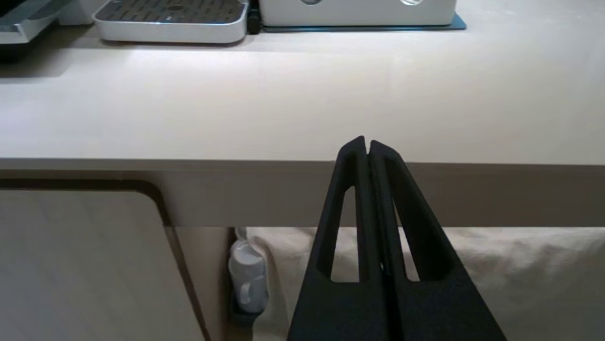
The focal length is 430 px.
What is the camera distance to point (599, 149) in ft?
1.329

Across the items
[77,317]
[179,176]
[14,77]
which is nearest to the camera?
[179,176]

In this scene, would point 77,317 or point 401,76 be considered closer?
point 401,76

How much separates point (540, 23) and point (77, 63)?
65.2 centimetres

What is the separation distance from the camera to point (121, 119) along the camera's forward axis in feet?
1.447

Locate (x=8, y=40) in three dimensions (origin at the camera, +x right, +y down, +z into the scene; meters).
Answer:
(-0.312, -0.138, 0.470)

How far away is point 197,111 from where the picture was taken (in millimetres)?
451

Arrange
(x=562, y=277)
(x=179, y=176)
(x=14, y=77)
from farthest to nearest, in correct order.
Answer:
1. (x=562, y=277)
2. (x=14, y=77)
3. (x=179, y=176)

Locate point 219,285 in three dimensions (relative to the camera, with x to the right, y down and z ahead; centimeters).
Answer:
(-13.6, 18.9, 70.6)

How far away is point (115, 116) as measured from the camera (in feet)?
1.460

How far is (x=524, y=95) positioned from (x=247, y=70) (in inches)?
12.92

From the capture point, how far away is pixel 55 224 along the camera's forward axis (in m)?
0.450

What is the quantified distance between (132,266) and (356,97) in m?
0.319

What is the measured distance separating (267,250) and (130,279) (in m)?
0.242

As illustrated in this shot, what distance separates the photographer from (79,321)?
58.7cm

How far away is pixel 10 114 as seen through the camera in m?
0.447

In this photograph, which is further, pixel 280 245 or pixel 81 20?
pixel 280 245

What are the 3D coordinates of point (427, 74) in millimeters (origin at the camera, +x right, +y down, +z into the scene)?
(153, -117, 512)

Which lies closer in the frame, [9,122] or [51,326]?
[9,122]

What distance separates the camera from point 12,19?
47.4 centimetres

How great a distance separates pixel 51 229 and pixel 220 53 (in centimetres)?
27.8

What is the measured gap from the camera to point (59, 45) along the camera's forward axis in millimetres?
559

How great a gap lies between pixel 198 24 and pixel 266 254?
36.9 cm
